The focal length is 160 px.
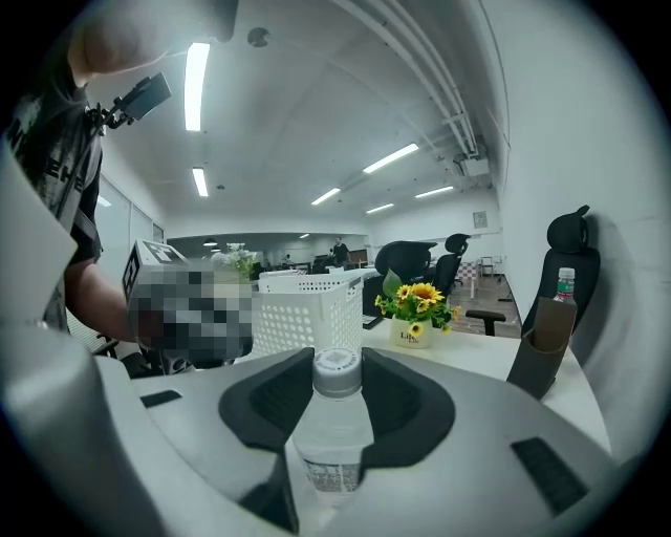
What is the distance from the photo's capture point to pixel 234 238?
192.08 inches

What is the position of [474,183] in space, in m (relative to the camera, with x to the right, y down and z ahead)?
(4.408, -2.794, 3.749)

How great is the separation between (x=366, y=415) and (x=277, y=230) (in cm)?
558.7

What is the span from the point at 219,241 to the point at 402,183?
6.794 m

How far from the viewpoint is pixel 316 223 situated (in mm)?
5903

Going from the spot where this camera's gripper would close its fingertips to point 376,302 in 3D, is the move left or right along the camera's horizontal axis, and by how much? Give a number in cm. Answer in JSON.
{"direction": "right", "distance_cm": 13.5}

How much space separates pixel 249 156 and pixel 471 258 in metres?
7.341

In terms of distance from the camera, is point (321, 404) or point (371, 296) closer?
point (321, 404)

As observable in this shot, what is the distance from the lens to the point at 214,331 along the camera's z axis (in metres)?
0.107

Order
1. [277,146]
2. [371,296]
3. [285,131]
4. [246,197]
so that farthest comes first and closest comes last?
[246,197], [277,146], [285,131], [371,296]

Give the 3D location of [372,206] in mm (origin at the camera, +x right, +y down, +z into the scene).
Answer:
(1596, -2849, 6680)

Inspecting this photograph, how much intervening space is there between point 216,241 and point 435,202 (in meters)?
8.117

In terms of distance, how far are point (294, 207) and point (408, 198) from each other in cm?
438.1

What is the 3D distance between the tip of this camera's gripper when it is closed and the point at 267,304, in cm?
19.7

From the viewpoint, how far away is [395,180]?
4.748 m

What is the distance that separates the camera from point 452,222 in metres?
4.801

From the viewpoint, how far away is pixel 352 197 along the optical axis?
596.2 cm

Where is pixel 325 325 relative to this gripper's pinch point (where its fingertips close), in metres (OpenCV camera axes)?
(-0.010, 0.033, 0.130)

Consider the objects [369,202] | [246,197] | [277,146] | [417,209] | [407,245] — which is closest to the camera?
[407,245]

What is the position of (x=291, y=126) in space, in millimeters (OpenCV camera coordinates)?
(-884, -2837, 2434)

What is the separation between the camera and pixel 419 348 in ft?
1.250

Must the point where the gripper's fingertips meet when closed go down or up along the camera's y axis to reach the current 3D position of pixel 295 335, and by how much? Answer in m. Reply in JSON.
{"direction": "down", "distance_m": 0.057}

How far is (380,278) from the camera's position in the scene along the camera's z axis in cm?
71.2

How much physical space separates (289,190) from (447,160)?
15.873 feet

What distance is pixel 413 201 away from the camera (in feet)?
18.146

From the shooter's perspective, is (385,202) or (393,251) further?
(385,202)

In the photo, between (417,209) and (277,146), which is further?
(417,209)
